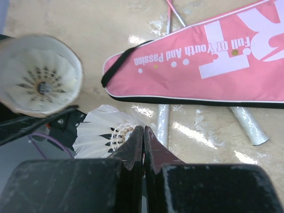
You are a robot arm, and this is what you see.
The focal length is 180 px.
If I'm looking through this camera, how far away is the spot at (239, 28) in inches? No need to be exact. 12in
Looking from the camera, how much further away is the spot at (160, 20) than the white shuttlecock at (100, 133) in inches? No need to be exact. 9in
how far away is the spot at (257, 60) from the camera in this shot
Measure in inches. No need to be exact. 12in
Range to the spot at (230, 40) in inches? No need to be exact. 12in
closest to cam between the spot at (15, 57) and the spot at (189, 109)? the spot at (15, 57)
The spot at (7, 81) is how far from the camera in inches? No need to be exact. 5in
